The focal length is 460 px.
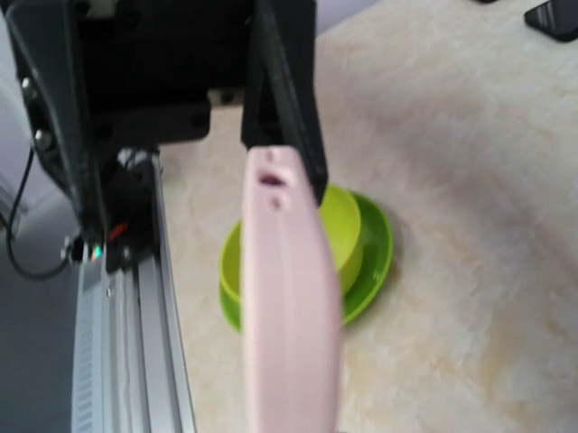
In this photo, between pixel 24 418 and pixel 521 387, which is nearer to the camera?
pixel 521 387

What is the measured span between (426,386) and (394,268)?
0.097 m

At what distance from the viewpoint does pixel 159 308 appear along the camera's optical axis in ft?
1.405

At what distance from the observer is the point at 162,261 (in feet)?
1.568

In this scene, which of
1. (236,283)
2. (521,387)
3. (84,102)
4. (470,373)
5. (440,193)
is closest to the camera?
(84,102)

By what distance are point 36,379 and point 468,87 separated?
1.782 feet

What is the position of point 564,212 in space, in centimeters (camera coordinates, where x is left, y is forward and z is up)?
(-20.1, 30.1, 0.3)

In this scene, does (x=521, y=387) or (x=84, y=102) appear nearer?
(x=84, y=102)

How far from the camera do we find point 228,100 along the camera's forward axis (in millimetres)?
194

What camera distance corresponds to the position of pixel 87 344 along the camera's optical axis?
1.442ft

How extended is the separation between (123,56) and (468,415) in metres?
0.258

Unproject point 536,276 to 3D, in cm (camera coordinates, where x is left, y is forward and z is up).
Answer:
(-16.8, 28.2, -4.0)

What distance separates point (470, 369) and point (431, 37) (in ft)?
1.368

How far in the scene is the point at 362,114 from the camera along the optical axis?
1.600 ft

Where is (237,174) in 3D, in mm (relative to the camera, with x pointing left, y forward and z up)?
(53, 519, 48)

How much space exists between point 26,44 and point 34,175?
69.0cm

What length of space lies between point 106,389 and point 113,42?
33.6 cm

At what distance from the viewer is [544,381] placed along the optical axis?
23.8 cm

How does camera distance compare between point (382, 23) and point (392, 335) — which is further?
point (382, 23)

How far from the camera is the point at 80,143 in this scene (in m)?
0.113

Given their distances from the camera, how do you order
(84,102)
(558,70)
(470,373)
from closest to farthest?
(84,102) < (470,373) < (558,70)

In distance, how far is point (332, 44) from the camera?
62.9 cm

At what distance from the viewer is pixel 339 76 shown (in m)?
0.563
